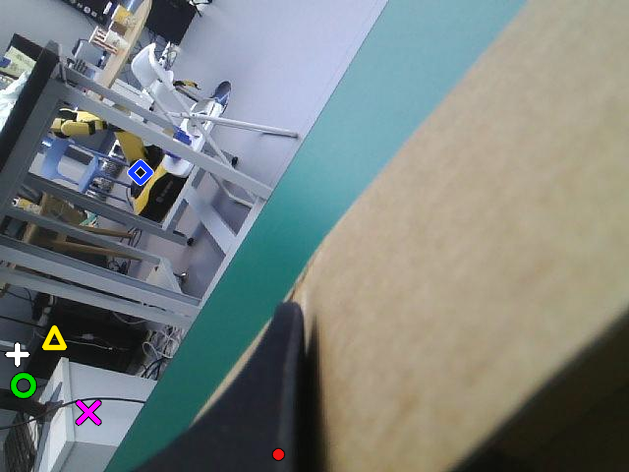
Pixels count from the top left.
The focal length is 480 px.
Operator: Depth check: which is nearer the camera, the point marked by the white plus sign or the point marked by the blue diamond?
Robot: the point marked by the white plus sign
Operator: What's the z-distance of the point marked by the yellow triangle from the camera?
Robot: 5.9ft
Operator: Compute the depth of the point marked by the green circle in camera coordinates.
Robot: 5.5ft
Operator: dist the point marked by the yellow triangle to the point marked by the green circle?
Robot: 0.6ft
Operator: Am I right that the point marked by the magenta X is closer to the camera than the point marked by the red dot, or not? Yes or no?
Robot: no
